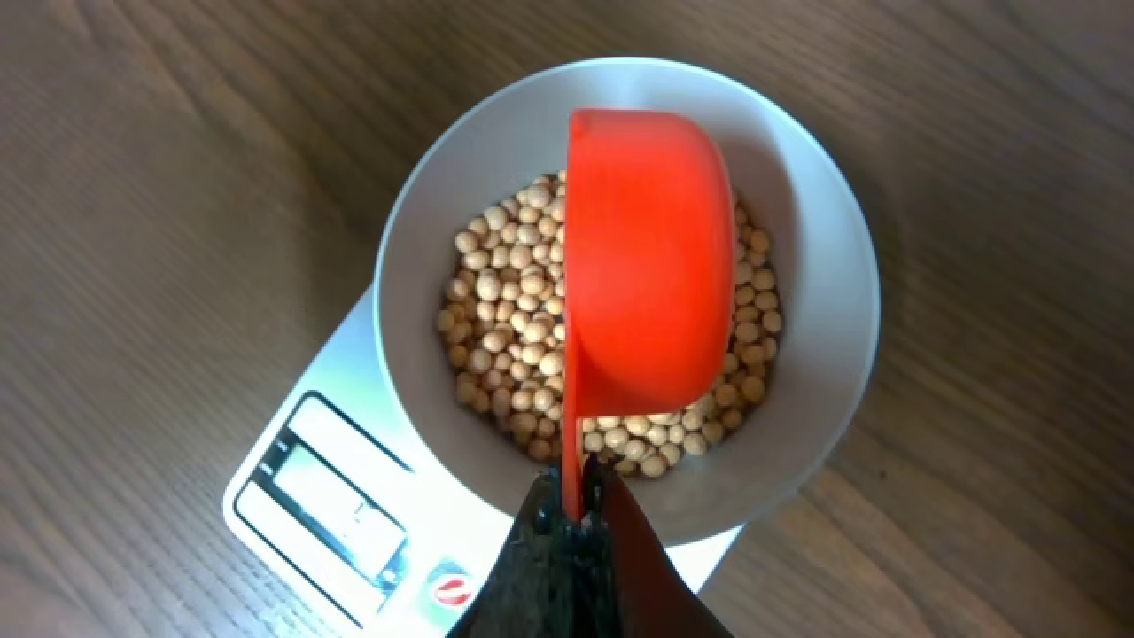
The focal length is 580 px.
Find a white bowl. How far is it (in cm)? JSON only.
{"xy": [502, 144], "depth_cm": 16.1}
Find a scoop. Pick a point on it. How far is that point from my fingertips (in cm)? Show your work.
Where the fingertips would meet: pixel (560, 527), depth: about 9.5 cm
Scoop: pixel (647, 224), depth: about 9.3 cm
Ahead = object depth - fingertip depth = 9.3 - 9.5 = -0.2 cm
Right of the fingertips: about 1.4 cm
Down from the fingertips: about -5.0 cm
Straight-line distance = sqrt(ahead^2 + right^2 + down^2) = sqrt((-0.2)^2 + 1.4^2 + (-5.0)^2) = 5.2 cm
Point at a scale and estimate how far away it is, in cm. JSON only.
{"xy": [351, 513], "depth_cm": 20.1}
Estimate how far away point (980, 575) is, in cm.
19.6
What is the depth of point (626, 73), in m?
0.150
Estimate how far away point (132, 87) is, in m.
0.258
